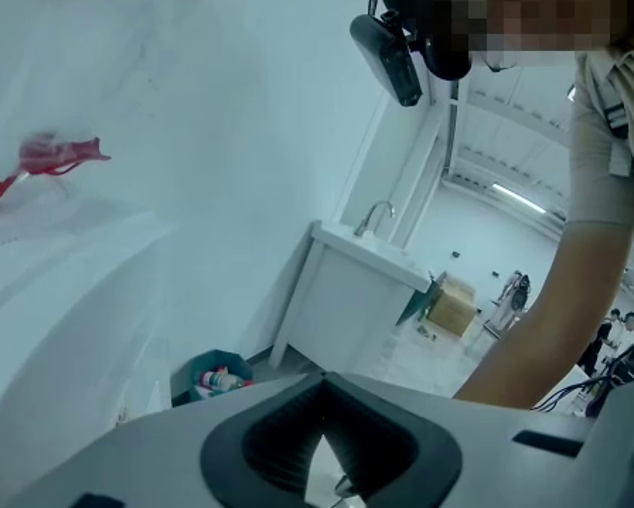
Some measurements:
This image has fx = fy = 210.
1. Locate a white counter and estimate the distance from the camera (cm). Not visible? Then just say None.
x=354, y=299, 94 centimetres
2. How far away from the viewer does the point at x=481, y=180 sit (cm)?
386 centimetres
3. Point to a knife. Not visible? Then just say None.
None
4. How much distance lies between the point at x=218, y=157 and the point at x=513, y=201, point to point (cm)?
565 centimetres
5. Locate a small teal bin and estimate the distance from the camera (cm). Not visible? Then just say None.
x=211, y=374, 63 centimetres
